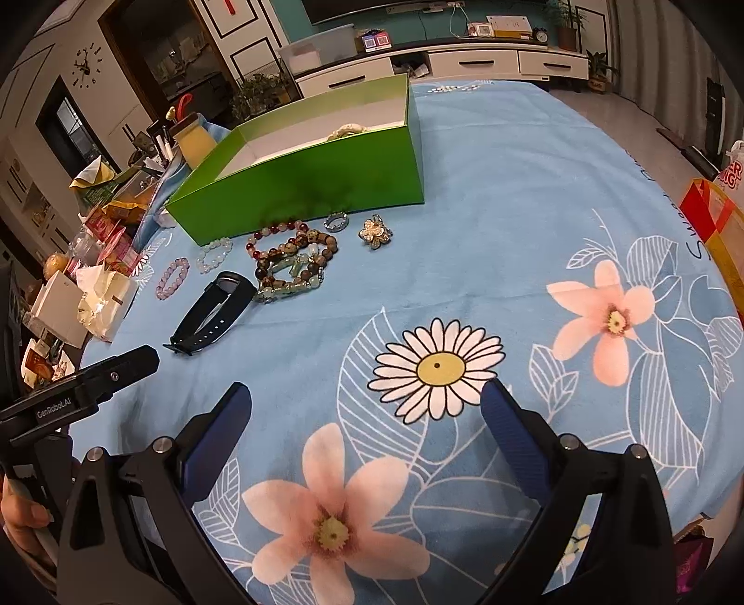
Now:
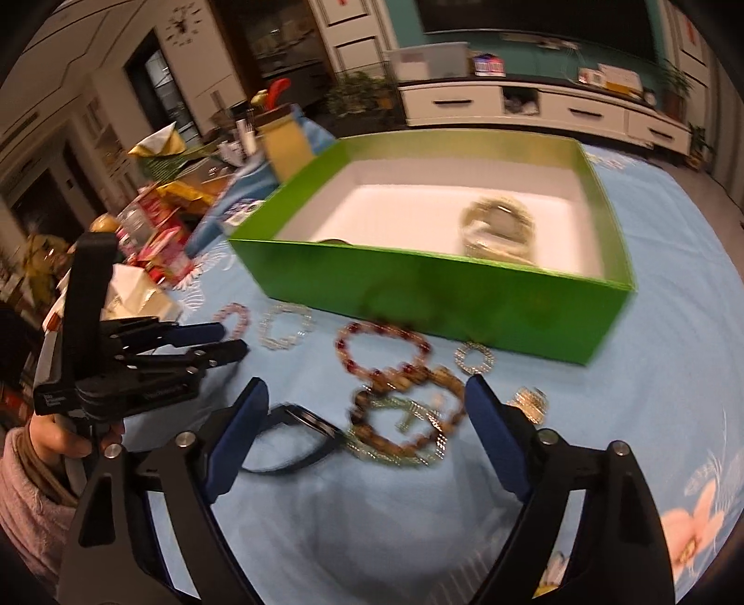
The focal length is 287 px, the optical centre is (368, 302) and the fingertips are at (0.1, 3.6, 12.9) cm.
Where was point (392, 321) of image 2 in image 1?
[282, 221]
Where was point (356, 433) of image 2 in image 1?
[263, 283]
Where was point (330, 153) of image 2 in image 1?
[228, 139]
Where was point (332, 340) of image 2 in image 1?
[245, 247]
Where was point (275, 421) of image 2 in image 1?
[211, 295]
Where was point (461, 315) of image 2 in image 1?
[326, 201]
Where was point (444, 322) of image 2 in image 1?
[315, 209]
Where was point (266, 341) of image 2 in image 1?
[203, 268]
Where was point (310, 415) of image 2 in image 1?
[234, 275]
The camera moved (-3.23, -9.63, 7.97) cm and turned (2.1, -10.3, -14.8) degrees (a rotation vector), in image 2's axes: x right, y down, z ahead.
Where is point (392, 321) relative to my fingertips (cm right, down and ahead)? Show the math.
Same point in image 1: (282, 221)
Lens distortion: too large to triangulate
Depth by eye ≈ 19.4 cm
Right of the camera = (x − centre x) × depth / focal length = (392 − 368) × 19.4 / 287 = 1.6 cm
Down from the camera = (y − centre y) × depth / focal length = (321 − 302) × 19.4 / 287 = 1.3 cm
Offset = (right, down, depth) − fingertips = (1.6, 1.3, 19.4) − (0.1, 3.6, 12.9) = (1.5, -2.3, 6.5) cm
Would closing now pinch that exact spot? no
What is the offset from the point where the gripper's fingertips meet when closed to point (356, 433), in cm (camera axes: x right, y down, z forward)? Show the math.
Same point in image 1: (263, 283)
Lens distortion: too large to triangulate
Depth by eye ≈ 15.1 cm
Right of the camera ≈ -0.7 cm
Down from the camera ≈ 7.4 cm
Offset = (right, down, depth) − fingertips = (-0.7, 7.4, 15.1) − (0.1, 3.6, 12.9) = (-0.8, 3.8, 2.2) cm
Would closing now pinch that exact spot? no
